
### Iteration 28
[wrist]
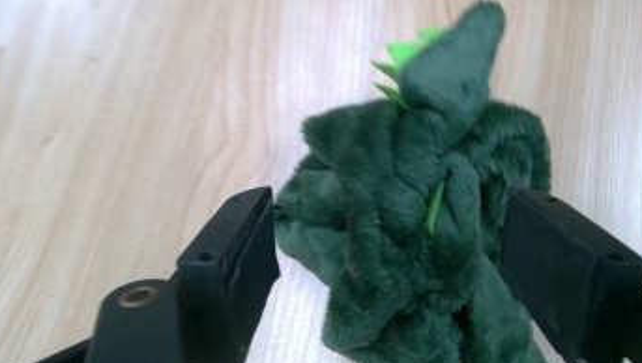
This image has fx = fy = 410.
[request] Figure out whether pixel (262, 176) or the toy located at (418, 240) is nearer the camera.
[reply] the toy located at (418, 240)
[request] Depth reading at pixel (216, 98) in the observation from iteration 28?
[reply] approx. 9.4 inches
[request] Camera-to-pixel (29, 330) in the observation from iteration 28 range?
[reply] approx. 9.0 inches

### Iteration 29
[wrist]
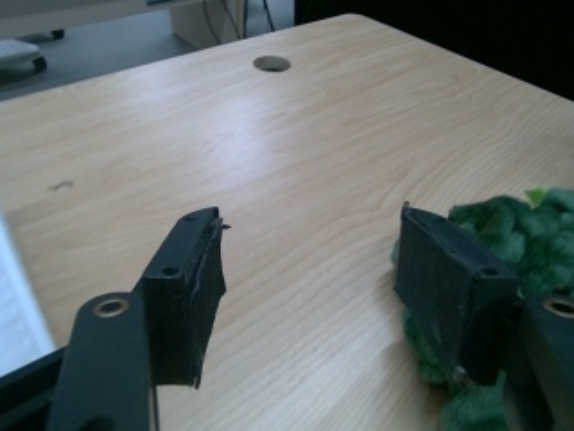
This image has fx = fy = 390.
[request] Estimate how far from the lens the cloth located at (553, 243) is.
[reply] approx. 8.0 inches
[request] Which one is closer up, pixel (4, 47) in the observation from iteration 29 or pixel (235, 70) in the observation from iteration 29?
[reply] pixel (235, 70) in the observation from iteration 29
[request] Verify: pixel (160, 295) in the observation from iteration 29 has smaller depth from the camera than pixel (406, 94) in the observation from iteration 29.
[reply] yes
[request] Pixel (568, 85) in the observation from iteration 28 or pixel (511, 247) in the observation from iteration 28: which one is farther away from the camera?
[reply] pixel (568, 85) in the observation from iteration 28
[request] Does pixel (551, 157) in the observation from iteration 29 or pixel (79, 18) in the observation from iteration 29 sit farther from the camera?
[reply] pixel (79, 18) in the observation from iteration 29
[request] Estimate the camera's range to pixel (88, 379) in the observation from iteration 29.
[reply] approx. 2.0 inches
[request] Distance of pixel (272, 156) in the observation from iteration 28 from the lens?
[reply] approx. 8.9 inches
